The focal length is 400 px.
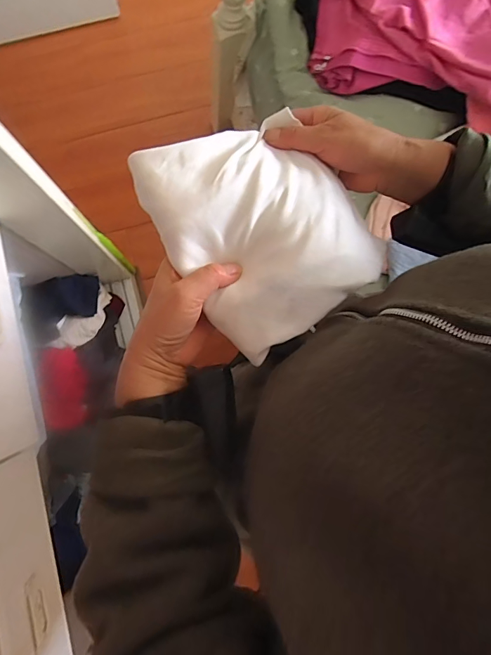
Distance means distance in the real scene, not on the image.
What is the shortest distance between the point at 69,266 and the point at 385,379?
0.825 metres

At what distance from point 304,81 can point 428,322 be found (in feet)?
2.400

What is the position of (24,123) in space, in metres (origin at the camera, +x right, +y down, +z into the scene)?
(-0.681, -0.628, 1.106)

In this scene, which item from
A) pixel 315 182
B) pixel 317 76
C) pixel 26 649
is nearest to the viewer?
pixel 315 182

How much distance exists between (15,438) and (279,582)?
0.425 metres

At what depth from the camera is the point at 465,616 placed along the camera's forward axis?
165 mm

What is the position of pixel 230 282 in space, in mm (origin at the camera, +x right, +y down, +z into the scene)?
(-13, -38, 319)

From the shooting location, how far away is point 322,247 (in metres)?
0.318

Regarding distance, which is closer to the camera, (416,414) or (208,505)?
(416,414)

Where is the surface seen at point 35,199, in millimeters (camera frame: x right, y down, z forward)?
(-312, -190, 548)

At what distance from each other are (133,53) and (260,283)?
4.690 feet

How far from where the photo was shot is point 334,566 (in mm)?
194

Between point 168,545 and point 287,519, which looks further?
point 168,545

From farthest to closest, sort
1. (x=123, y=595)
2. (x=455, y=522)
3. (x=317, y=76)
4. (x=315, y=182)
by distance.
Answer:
(x=317, y=76), (x=315, y=182), (x=123, y=595), (x=455, y=522)

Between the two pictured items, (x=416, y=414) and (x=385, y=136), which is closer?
(x=416, y=414)

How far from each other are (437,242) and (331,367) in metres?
0.182

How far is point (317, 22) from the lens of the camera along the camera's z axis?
2.463 ft

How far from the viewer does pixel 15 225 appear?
612 mm

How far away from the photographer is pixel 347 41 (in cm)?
73.7

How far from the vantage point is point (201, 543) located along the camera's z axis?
28.3cm

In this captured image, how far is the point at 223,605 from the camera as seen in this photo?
273mm

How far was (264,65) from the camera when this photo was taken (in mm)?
837

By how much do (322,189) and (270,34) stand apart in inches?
27.58
